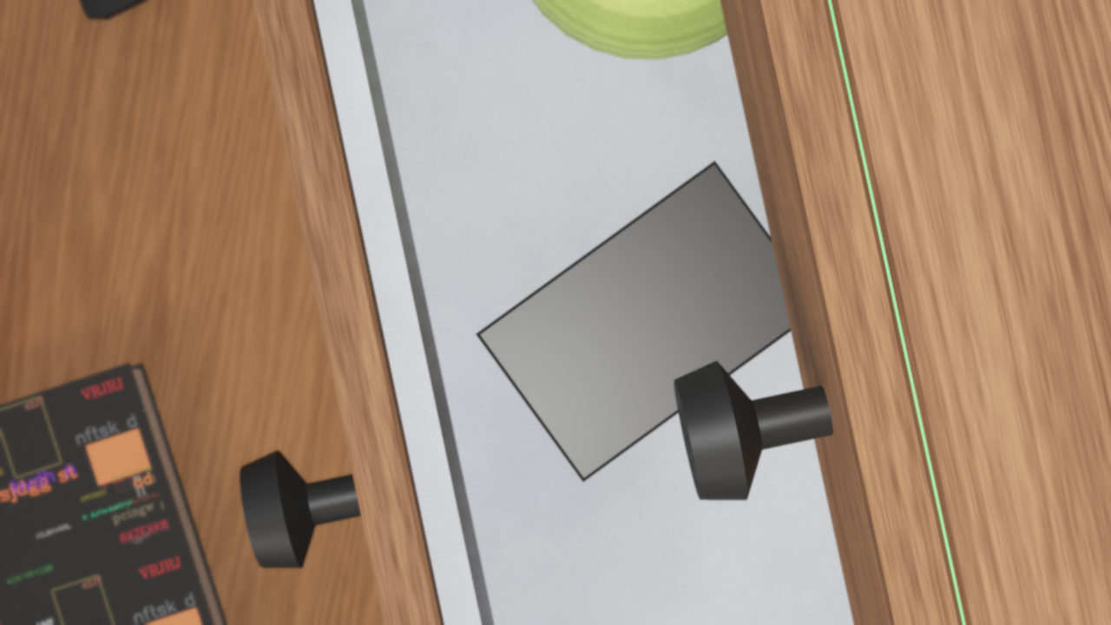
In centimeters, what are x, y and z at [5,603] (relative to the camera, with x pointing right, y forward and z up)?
(-19.1, 77.1, -10.1)

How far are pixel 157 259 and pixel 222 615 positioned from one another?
13.0 cm

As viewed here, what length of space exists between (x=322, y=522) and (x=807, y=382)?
12.3 cm

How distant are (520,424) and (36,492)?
0.285m

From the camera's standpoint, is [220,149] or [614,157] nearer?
[614,157]

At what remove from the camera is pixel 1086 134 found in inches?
15.41

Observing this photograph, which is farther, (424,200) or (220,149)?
(220,149)

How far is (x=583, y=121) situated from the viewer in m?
0.550

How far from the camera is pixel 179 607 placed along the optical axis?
0.771 meters

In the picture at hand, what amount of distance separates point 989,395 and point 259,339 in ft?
1.471

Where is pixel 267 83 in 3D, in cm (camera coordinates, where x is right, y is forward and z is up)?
(-10.4, 80.2, 8.3)

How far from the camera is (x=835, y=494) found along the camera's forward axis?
0.450 m

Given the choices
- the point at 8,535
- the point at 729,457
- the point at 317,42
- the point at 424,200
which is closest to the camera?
the point at 729,457

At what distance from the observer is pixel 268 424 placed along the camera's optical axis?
2.620 feet

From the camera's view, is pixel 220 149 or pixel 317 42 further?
pixel 220 149

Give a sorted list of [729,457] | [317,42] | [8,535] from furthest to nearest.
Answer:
[8,535] > [317,42] > [729,457]

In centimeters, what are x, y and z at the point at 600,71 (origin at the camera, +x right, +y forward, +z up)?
(1.1, 55.0, 6.0)

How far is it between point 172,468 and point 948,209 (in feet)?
1.513

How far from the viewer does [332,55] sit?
0.495 meters

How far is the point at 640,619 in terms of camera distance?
1.792 feet

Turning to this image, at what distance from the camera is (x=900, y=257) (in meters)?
0.391

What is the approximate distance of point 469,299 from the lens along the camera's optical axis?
1.799ft

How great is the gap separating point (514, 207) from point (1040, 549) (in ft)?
0.648
